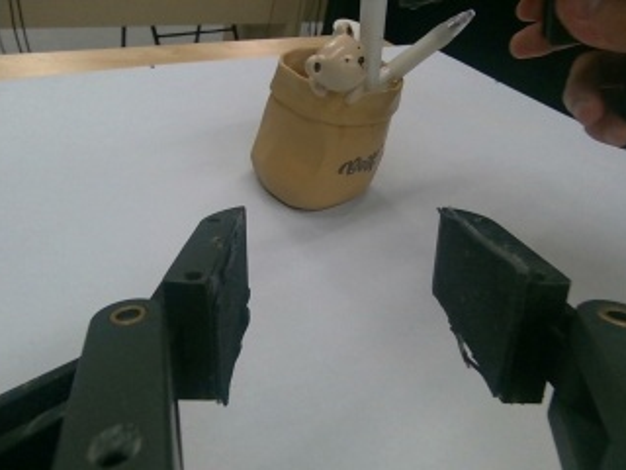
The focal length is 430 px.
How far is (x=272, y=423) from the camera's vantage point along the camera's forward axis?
0.16 metres

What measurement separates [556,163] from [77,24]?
145.9 cm

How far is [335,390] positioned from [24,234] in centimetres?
17.2

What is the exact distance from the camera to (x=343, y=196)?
0.876 ft

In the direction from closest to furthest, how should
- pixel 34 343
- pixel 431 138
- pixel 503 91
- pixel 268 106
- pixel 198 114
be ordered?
pixel 34 343 < pixel 268 106 < pixel 198 114 < pixel 431 138 < pixel 503 91

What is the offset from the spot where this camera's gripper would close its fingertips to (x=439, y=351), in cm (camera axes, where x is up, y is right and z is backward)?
(-5.4, 5.5, -9.5)

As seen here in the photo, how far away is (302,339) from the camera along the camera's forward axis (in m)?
0.20

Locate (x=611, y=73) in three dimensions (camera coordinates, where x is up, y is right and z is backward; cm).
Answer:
(8.6, 15.8, -22.9)

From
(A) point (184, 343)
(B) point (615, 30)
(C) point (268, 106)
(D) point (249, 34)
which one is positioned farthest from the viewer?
(D) point (249, 34)

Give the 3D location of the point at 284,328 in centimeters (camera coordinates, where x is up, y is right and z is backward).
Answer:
(-4.4, -1.3, -19.9)

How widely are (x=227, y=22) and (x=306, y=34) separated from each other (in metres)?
0.37

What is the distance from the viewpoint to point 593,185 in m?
0.38

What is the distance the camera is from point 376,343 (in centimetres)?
20.3

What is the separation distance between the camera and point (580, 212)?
0.34 m

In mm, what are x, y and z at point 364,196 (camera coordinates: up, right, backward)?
(26, 35, -294)

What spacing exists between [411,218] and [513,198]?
102 mm

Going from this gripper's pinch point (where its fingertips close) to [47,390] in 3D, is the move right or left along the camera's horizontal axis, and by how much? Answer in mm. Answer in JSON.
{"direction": "left", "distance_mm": 48}

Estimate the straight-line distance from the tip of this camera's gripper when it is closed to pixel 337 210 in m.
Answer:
0.17

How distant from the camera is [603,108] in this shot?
0.23 metres

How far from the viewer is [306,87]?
8.76 inches

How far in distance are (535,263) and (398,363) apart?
132mm

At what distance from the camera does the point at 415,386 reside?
7.46 inches

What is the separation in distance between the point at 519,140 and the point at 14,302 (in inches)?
16.92

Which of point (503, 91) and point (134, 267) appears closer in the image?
point (134, 267)

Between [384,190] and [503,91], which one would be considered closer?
[384,190]

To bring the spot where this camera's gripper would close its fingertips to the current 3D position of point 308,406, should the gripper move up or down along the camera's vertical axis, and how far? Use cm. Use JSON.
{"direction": "down", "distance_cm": 6.8}

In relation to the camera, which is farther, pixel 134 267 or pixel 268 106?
pixel 268 106
